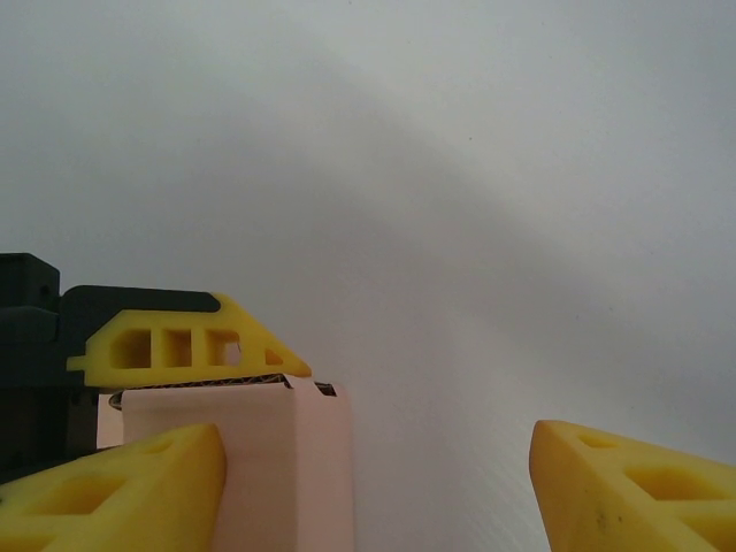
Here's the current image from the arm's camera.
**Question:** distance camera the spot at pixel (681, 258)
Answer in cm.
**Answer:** 17.1 cm

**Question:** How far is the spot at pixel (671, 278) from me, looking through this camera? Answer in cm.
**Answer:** 17.0 cm

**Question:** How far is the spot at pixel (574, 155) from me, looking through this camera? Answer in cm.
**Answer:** 18.9 cm

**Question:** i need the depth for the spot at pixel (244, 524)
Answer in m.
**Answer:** 0.092 m

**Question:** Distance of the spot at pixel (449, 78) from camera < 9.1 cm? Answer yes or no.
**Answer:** no

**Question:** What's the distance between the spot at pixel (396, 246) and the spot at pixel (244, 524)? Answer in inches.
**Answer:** 5.1 in

